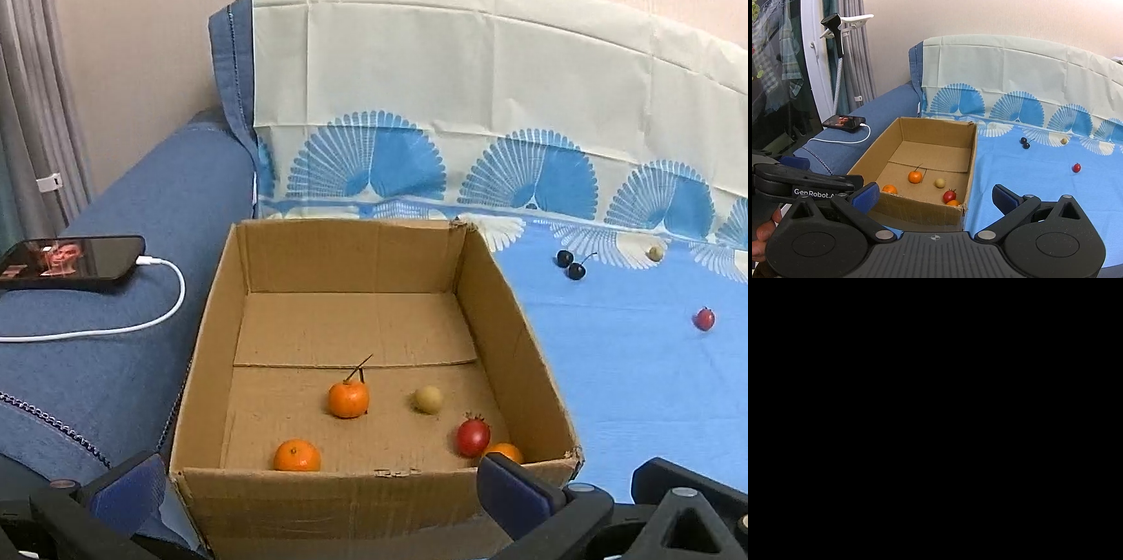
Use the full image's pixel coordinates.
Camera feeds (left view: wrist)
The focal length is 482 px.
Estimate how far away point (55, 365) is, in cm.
33.1
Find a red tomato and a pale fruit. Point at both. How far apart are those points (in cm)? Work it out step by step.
Red tomato: at (473, 435), depth ≈ 40.4 cm
Pale fruit: at (428, 398), depth ≈ 45.2 cm
Offset across the image ≈ 4.2 cm
Depth offset = 45.2 − 40.4 = 4.8 cm
Straight-line distance = √(offset across the image² + depth offset²) = √(4.2² + 4.8²) = 6.4 cm
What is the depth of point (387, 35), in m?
0.668
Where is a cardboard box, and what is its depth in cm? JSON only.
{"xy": [337, 512], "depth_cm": 31.2}
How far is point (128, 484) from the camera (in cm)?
11.3
